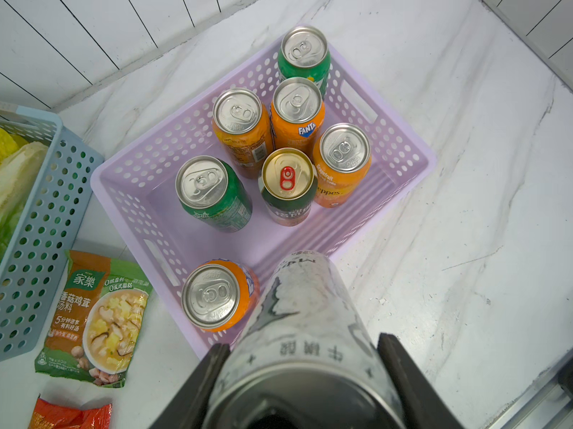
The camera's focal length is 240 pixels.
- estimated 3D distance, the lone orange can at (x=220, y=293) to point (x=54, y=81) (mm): 421
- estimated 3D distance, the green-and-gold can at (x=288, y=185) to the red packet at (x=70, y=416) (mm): 371
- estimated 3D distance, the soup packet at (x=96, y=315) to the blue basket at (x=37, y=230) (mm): 121
